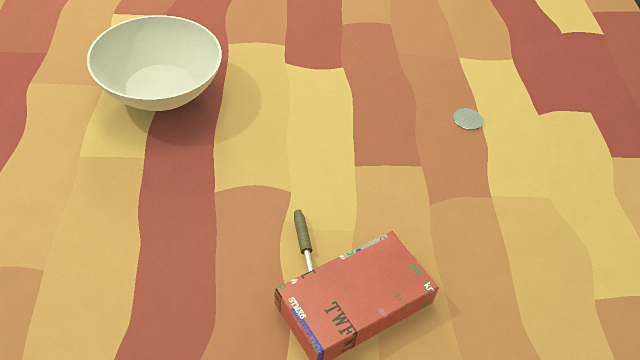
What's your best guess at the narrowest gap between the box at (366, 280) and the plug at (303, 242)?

5 mm

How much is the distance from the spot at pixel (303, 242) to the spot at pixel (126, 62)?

225 mm

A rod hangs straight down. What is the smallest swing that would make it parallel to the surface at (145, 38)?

34°

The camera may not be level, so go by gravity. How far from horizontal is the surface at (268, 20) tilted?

0°

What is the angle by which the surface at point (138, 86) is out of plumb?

90°

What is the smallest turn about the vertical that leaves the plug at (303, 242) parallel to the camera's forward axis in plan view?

16°

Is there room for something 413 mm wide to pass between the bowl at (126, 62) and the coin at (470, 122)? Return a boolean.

False

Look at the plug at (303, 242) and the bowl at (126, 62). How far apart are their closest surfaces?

120 mm

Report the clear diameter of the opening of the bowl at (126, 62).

100 mm

